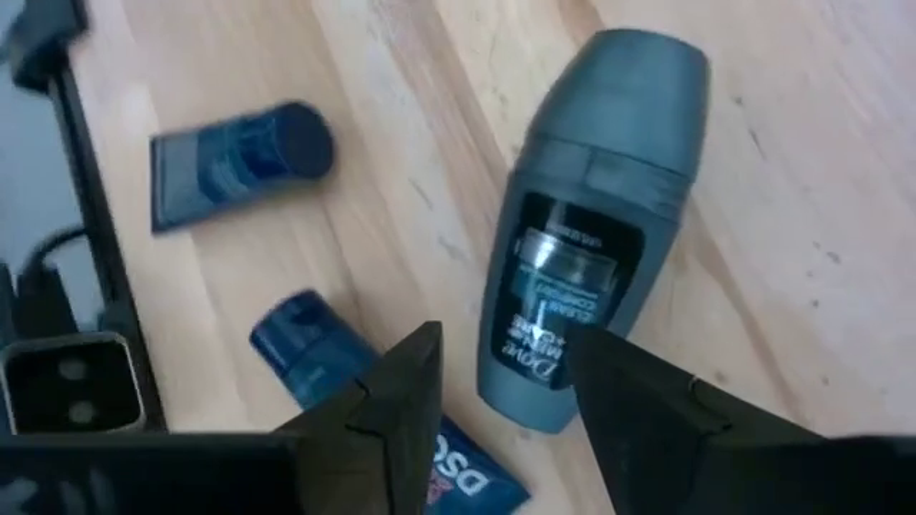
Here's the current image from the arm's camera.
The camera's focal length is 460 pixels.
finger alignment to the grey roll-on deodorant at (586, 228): Right 1 inch, then up 1 inch
